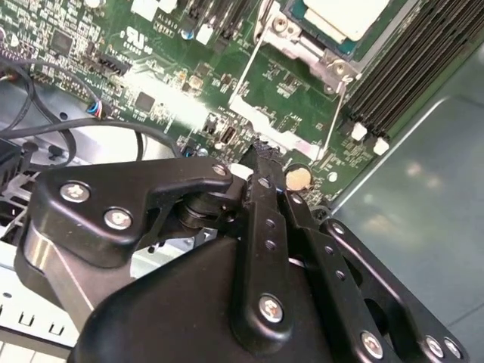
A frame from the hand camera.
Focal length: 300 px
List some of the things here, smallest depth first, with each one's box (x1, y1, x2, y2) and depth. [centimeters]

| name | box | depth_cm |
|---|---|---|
| black memory slot | [223, 0, 252, 37] | 17.4 |
| black memory slot | [347, 0, 484, 134] | 17.8 |
| black square chip | [50, 29, 73, 56] | 18.1 |
| black cable | [12, 59, 101, 102] | 18.6 |
| black cable | [0, 58, 34, 131] | 18.7 |
| black square chip | [195, 63, 210, 77] | 19.0 |
| green motherboard | [0, 0, 427, 204] | 19.6 |
| black cable | [29, 85, 77, 172] | 20.0 |
| black square chip | [135, 92, 155, 113] | 20.1 |
| black cable | [135, 132, 144, 161] | 22.3 |

